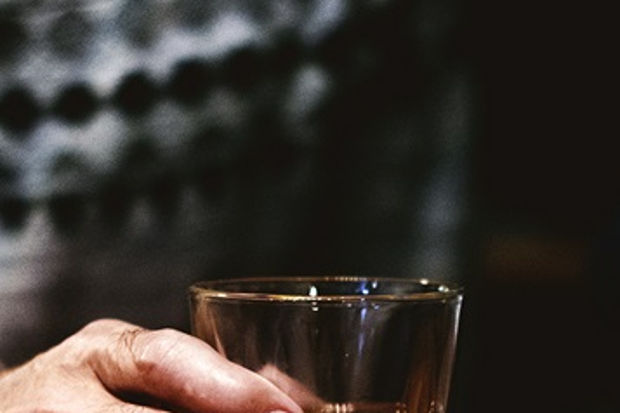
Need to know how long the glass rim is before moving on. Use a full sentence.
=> The object referred to as the glass rim is roughly 0.086 m long.
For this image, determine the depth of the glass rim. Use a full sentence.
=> The camera sees the glass rim at a depth of 0.589 m.
